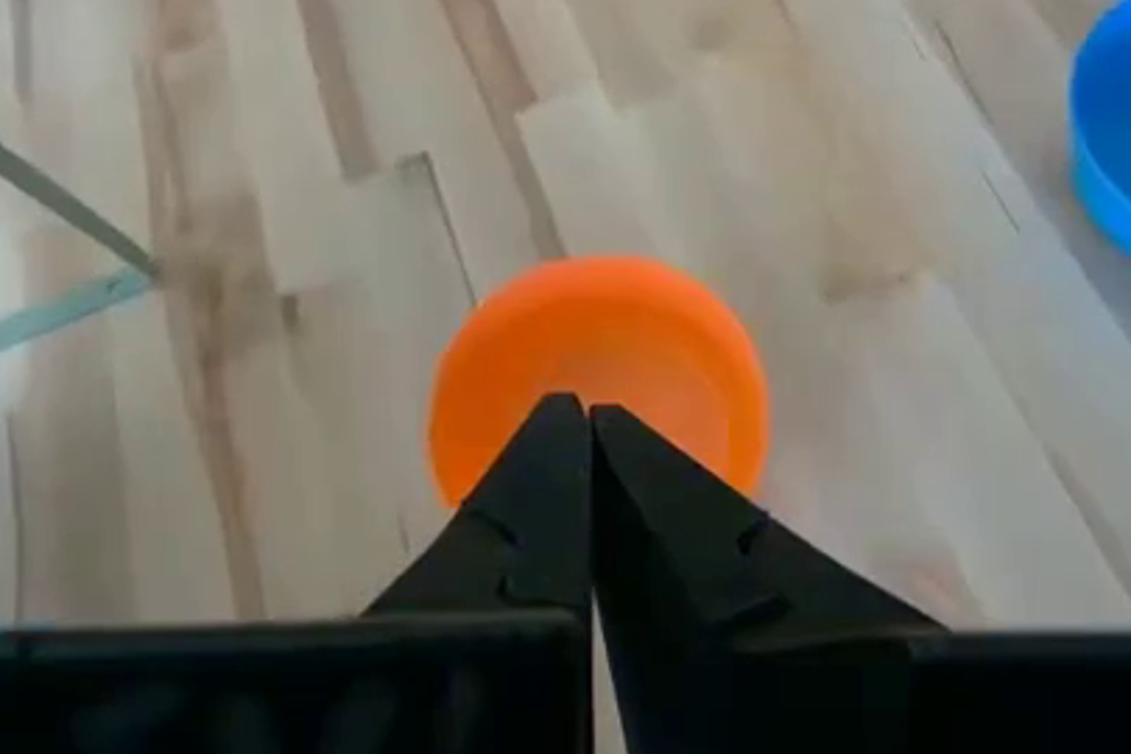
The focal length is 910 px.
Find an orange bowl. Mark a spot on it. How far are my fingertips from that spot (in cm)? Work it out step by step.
Where the fingertips would meet: at (597, 443), depth ≈ 11.0 cm
Orange bowl: at (596, 370), depth ≈ 36.4 cm
Ahead = object depth - fingertip depth = 36.4 - 11.0 = 25.4 cm
Right of the fingertips ≈ 2.3 cm
Down from the fingertips ≈ 1.5 cm
Distance = √(ahead² + right² + down²) = √(25.4² + 2.3² + 1.5²) = 25.5 cm
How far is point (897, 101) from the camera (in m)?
0.382
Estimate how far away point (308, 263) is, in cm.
42.3
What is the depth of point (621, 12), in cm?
43.7
